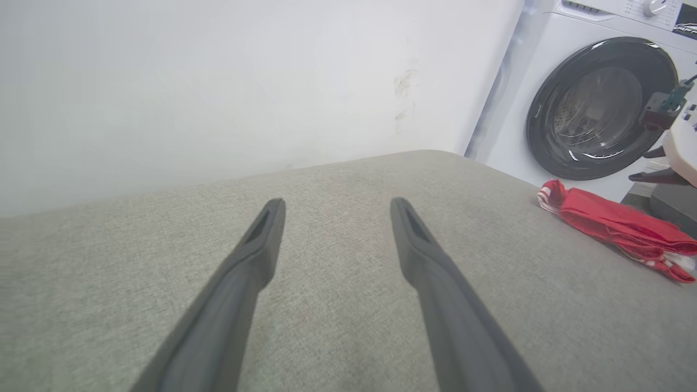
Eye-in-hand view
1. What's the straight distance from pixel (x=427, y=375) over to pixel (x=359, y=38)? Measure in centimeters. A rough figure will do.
The distance is about 59 cm.
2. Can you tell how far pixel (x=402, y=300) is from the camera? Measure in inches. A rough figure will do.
It's about 8 in away.
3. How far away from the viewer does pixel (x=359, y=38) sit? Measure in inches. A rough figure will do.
22 in or so.
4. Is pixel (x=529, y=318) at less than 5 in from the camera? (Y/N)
N
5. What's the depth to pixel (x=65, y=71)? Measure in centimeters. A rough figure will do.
Around 32 cm.
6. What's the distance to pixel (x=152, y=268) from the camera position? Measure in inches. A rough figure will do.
The depth is 7 in.
